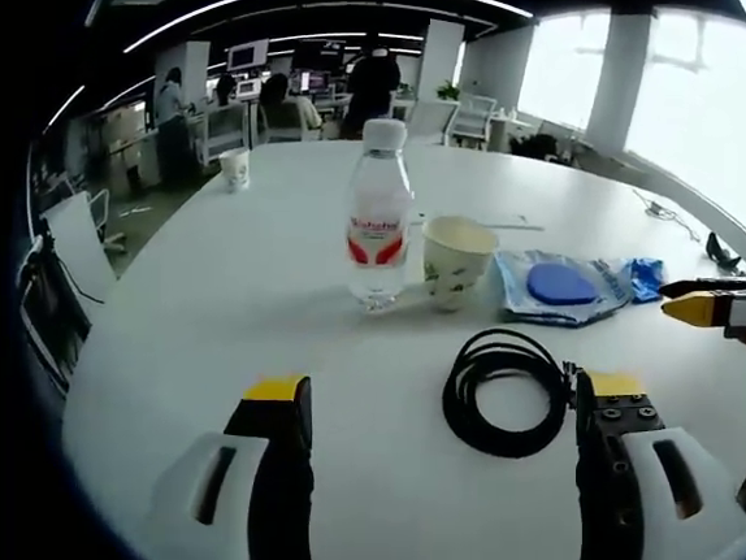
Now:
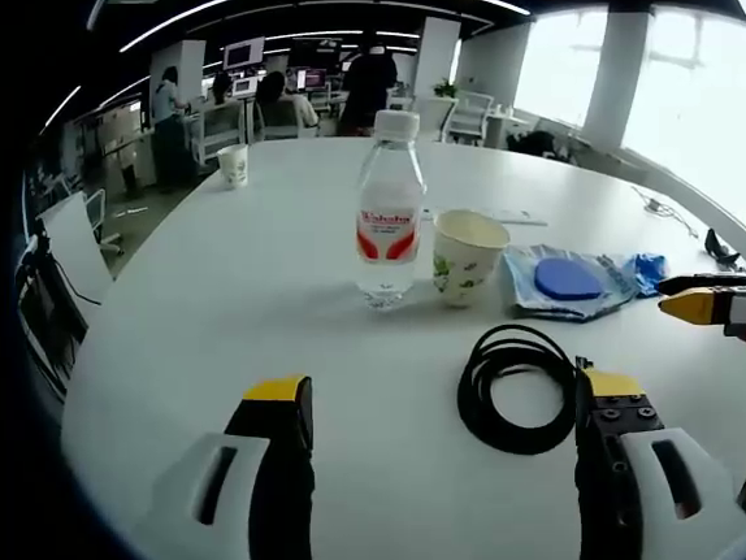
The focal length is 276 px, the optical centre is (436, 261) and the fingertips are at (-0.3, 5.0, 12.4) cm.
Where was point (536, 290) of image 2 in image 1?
[527, 295]
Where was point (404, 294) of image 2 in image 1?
[397, 297]
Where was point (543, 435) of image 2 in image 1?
[529, 439]
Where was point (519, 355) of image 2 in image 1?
[506, 359]
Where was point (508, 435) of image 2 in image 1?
[494, 439]
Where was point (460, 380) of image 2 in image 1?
[446, 383]
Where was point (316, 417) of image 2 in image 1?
[314, 418]
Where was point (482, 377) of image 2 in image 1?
[468, 381]
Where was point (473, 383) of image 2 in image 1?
[458, 387]
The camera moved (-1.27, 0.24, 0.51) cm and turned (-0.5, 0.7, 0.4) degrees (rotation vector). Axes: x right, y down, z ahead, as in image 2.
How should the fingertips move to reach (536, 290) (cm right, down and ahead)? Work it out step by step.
In image 1: (527, 295)
Lens distortion: small
Without the rotation = (527, 295) rotated by (0.5, -0.7, -0.4) degrees = (523, 292)
Disparity in x = 523 − 536 = -13 px
Pixels from centre = 523 − 436 = 87 px
Depth = (focal length × move right − pixels from centre × move ahead) / disparity = (276 × (-1.27) − 87 × 0.51) / (-13) = (-350.52 − 44.37) / (-13) = -394.89 / (-13) = 30.4 cm
Right of the camera ≈ 11.6 cm
Down from the camera ≈ 3.3 cm
From the fingertips = (right, down, depth) − fingertips = (11.6, 3.3, 30.4) − (-0.3, 5.0, 12.4) = (11.9, -1.7, 18.0) cm
Between the fingers? no
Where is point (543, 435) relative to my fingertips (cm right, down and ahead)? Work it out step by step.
In image 1: (529, 439)
Lens distortion: too large to triangulate
Estimated depth ≈ 16.6 cm
Right of the camera ≈ 8.1 cm
Down from the camera ≈ 13.1 cm
From the fingertips = (right, down, depth) − fingertips = (8.1, 13.1, 16.6) − (-0.3, 5.0, 12.4) = (8.4, 8.1, 4.2) cm
Between the fingers? no
